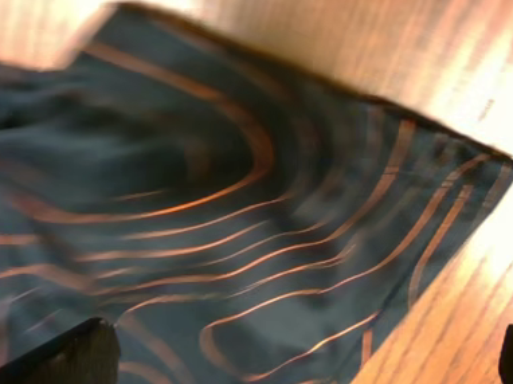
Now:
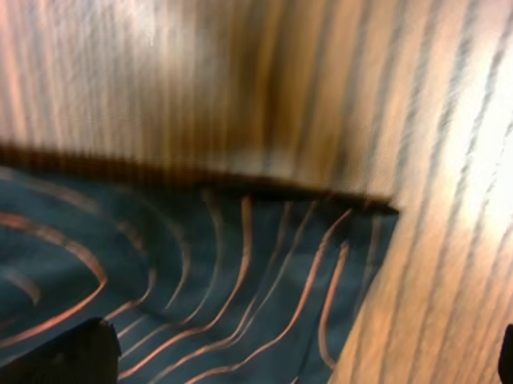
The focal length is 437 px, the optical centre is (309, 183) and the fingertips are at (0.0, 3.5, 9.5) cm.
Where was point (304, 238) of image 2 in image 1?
[435, 173]
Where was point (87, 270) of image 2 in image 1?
[250, 156]
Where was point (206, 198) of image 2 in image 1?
[370, 113]
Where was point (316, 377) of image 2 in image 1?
[396, 313]
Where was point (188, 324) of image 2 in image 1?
[305, 235]
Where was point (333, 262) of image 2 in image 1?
[451, 202]
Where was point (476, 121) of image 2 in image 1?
out of view
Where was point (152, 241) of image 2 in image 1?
[323, 140]
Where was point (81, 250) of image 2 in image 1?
[259, 135]
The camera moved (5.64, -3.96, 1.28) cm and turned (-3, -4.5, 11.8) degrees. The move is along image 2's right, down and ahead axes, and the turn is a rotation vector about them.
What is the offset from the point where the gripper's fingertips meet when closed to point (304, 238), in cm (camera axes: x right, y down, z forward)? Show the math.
Same point in image 1: (435, 173)
Lens distortion: small
Without the rotation = (435, 173) rotated by (3, 4.5, -11.8) degrees = (466, 120)
Parallax in x = 466 − 304 = 162 px
Pixels from centre = 466 − 309 = 157 px
Depth = (focal length × move right − pixels from centre × move ahead) / parallax = (437 × 5.64 − 157 × 1.28) / 162 = (2464.68 − 200.96) / 162 = 2263.72 / 162 = 14.0 cm
Right of the camera = (x − centre x) × depth / focal length = (304 − 309) × 14.0 / 437 = -0.2 cm
Down from the camera = (y − centre y) × depth / focal length = (238 − 183) × 14.0 / 437 = 1.8 cm
Offset = (right, down, depth) − fingertips = (-0.2, 1.8, 14.0) − (0.0, 3.5, 9.5) = (-0.2, -1.7, 4.5) cm
Between the fingers? no
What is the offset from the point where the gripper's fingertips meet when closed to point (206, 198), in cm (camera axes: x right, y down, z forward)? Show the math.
Same point in image 1: (370, 113)
Lens distortion: small
Without the rotation = (370, 113) rotated by (3, 4.5, -11.8) degrees = (388, 74)
Parallax in x = 388 − 206 = 182 px
Pixels from centre = 388 − 309 = 79 px
Depth = (focal length × move right − pixels from centre × move ahead) / parallax = (437 × 5.64 − 79 × 1.28) / 182 = (2464.68 − 101.12) / 182 = 2363.56 / 182 = 13.0 cm
Right of the camera = (x − centre x) × depth / focal length = (206 − 309) × 13.0 / 437 = -3.1 cm
Down from the camera = (y − centre y) × depth / focal length = (198 − 183) × 13.0 / 437 = 0.4 cm
Offset = (right, down, depth) − fingertips = (-3.1, 0.4, 13.0) − (0.0, 3.5, 9.5) = (-3.1, -3.1, 3.5) cm
Between the fingers? no
